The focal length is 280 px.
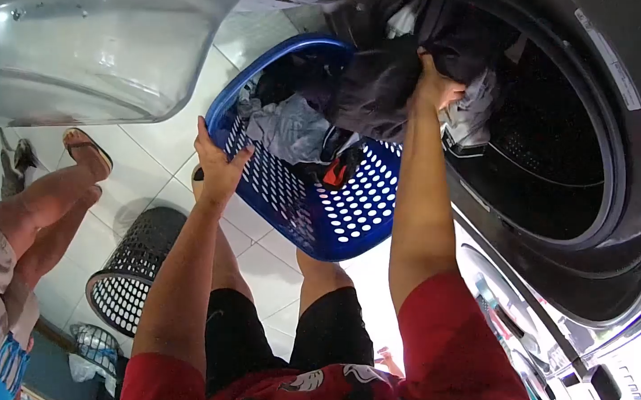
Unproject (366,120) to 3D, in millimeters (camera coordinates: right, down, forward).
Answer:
(79, -134, 448)

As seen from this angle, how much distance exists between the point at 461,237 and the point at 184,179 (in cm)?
97.5

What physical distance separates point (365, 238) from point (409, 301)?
1.238 feet

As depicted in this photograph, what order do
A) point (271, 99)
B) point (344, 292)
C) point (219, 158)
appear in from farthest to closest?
point (271, 99) > point (344, 292) > point (219, 158)

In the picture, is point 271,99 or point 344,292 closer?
point 344,292

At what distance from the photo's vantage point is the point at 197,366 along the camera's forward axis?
227 mm

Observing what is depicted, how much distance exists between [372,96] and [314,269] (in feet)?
1.319

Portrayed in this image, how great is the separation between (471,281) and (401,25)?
36.55 inches

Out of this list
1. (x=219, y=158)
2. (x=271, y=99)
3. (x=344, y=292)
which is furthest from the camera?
(x=271, y=99)

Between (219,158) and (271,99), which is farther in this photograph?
(271,99)

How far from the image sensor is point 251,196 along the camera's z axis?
1.668 feet

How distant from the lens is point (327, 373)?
0.257 m

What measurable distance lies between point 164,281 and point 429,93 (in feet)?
1.345

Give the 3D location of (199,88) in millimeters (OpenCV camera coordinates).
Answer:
(-355, -326, 710)

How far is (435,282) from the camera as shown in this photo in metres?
0.255

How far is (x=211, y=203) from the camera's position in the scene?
0.352m

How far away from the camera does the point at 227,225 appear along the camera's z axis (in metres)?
1.015

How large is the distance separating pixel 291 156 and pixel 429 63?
457 mm

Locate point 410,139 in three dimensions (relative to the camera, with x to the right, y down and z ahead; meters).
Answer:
(0.119, -0.077, 0.343)

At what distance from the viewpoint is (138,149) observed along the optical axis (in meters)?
0.770

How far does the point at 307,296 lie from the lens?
1.943 feet

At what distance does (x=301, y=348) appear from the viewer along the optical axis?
0.523 metres
